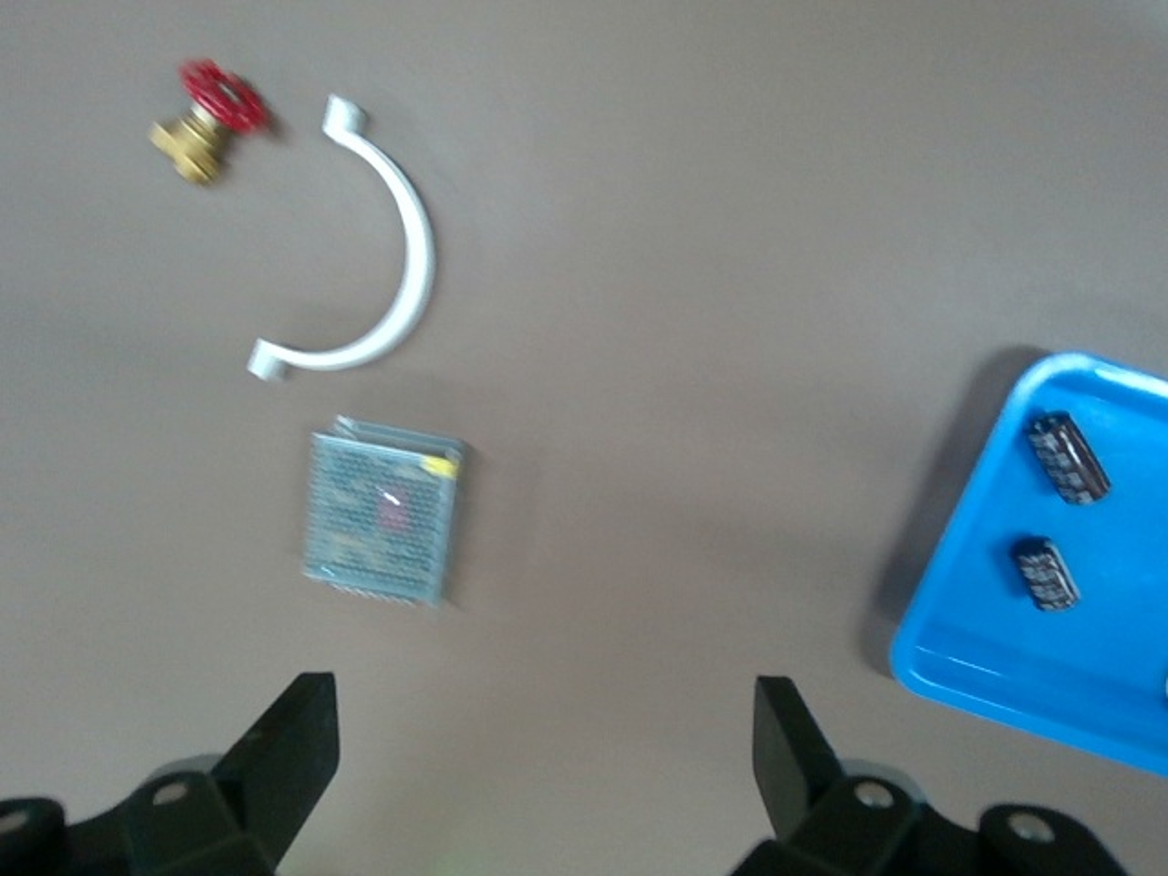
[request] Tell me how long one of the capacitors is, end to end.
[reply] 5.6 cm
